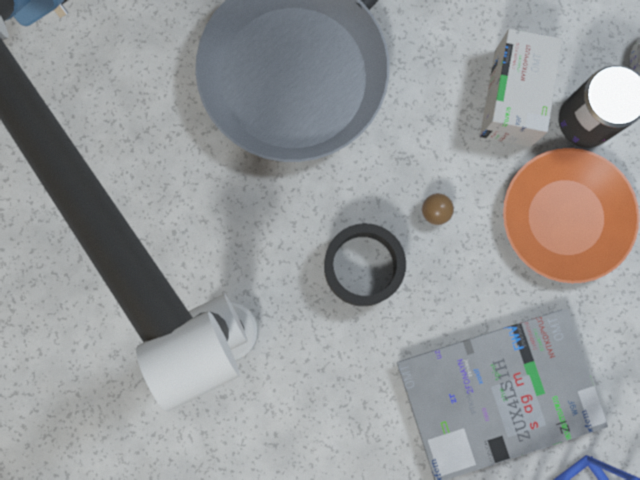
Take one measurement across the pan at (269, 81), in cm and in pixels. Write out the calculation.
Physical span ~ 23.7 cm
Endpoints: (196, 81), (388, 81)
Apparent span = 388 - 196 = 192 px
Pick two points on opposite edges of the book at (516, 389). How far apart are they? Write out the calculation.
Physical span ~ 21.8 cm
Endpoints: (416, 422), (587, 367)
Apparent span = sqrt((587 - 416)**2 + (422 - 367)**2) = 180 px
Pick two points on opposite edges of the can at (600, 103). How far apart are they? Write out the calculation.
Physical span ~ 7.2 cm
Endpoints: (585, 81), (619, 132)
Apparent span = sqrt((619 - 585)**2 + (132 - 81)**2) = 61 px
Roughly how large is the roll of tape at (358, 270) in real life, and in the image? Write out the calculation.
Physical span ~ 10.0 cm
Endpoints: (335, 294), (393, 235)
Apparent span = sqrt((393 - 335)**2 + (294 - 235)**2) = 83 px
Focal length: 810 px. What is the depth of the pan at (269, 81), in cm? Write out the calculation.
Depth = focal length * physical span / apparent span = 810 * 23.7 / 192 = 100.0 cm
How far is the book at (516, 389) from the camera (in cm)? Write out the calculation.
Depth = focal length * physical span / apparent span = 810 * 21.8 / 180 = 98.1 cm
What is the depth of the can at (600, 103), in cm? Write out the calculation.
Depth = focal length * physical span / apparent span = 810 * 7.2 / 61 = 95.6 cm
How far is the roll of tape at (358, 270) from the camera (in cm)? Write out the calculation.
Depth = focal length * physical span / apparent span = 810 * 10.0 / 83 = 97.6 cm
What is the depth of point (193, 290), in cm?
101.0
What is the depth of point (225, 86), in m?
1.04
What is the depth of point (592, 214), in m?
1.02
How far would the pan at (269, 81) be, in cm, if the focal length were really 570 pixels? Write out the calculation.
Depth = focal length * physical span / apparent span = 570 * 23.7 / 192 = 70.4 cm
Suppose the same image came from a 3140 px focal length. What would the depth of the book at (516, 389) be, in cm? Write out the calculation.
Depth = focal length * physical span / apparent span = 3140 * 21.8 / 180 = 380.3 cm
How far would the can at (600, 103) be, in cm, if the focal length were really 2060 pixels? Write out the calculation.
Depth = focal length * physical span / apparent span = 2060 * 7.2 / 61 = 243.1 cm
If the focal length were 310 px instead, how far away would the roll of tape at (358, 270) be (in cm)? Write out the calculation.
Depth = focal length * physical span / apparent span = 310 * 10.0 / 83 = 37.3 cm
